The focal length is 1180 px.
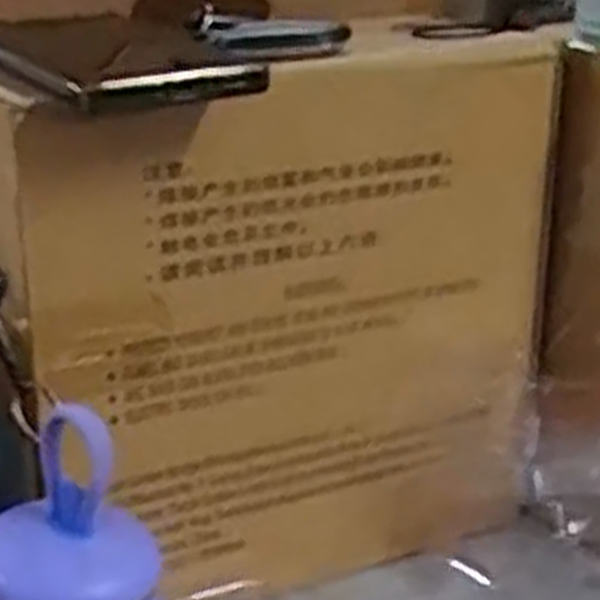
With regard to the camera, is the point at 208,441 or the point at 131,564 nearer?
the point at 131,564

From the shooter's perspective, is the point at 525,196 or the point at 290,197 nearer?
the point at 290,197

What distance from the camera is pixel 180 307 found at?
1.758 ft

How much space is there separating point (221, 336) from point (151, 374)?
37mm

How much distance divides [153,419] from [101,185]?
118 mm

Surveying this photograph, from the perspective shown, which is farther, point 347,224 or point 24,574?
point 347,224

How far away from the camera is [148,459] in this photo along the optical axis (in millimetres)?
553

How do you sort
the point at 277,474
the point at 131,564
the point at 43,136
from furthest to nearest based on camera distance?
1. the point at 277,474
2. the point at 43,136
3. the point at 131,564

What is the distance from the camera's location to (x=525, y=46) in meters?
0.590

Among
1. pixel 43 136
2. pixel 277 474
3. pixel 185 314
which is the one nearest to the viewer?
pixel 43 136

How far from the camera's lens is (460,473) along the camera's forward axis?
0.645 metres

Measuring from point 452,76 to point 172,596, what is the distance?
29.1 cm

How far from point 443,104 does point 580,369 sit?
16.3 cm

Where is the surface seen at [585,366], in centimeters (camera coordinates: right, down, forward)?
(15.0, 3.5, 62.4)

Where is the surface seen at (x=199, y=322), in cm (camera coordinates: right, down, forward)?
(-4.7, 1.0, 54.3)

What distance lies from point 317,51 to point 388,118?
4.5 centimetres

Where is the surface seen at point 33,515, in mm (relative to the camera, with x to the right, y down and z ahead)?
(-91, 74, 400)

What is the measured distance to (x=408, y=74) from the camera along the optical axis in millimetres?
550

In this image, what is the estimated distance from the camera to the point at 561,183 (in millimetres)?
614

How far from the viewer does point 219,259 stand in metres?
0.537

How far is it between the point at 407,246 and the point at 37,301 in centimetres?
18.8

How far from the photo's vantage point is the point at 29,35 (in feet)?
1.883

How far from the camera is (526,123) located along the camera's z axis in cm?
59.3
